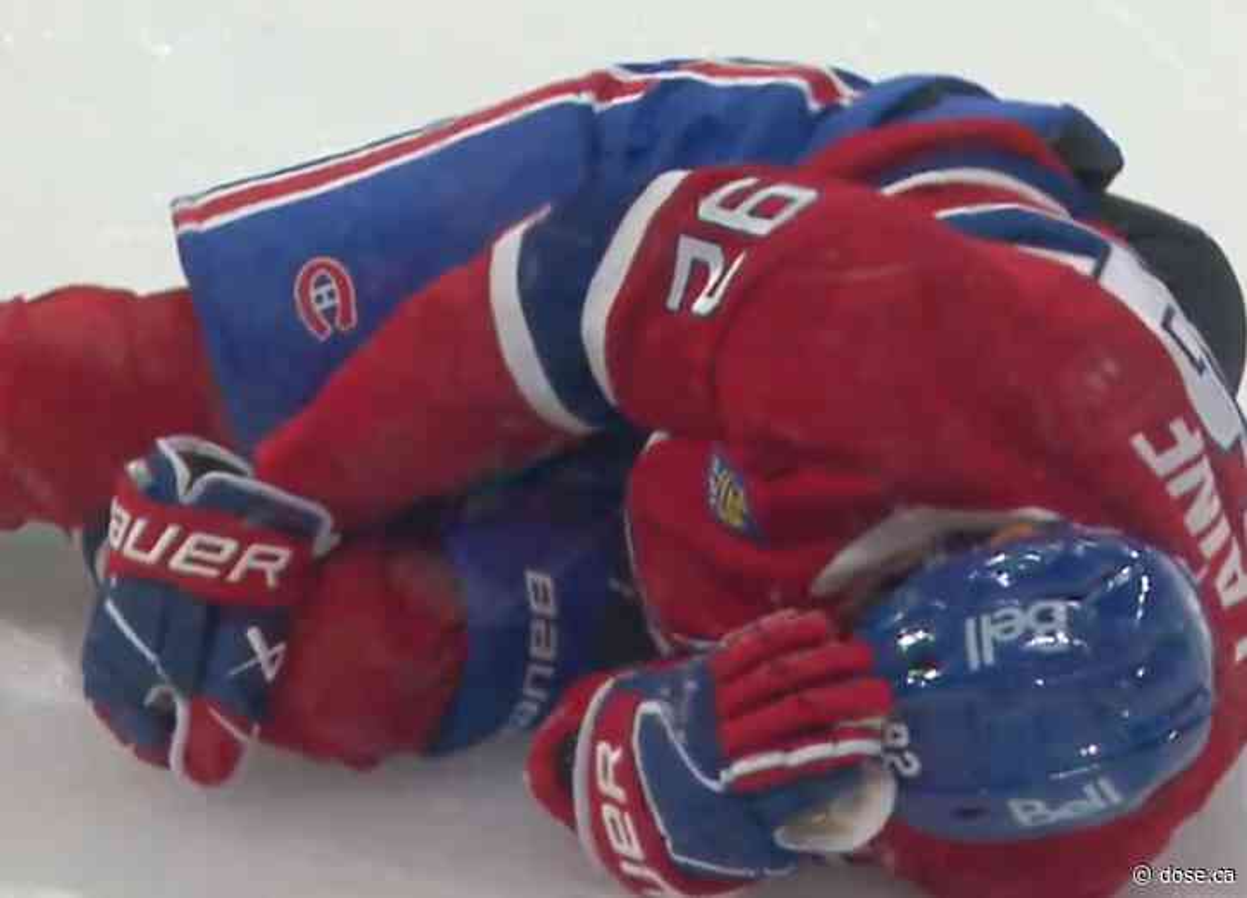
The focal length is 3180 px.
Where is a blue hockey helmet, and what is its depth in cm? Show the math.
Location: (1043, 683)
Edges: (888, 745), (1204, 618)
Span in the image = sqrt((1204 - 888)^2 + (745 - 618)^2) = 341 px
Real span: about 26.0 cm
Distance from the camera = focal length * real span / span in the image = 3180 * 26.0 / 341 = 242.5 cm
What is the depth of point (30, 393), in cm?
290.6
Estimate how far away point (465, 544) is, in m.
2.880
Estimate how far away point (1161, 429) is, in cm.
244.6
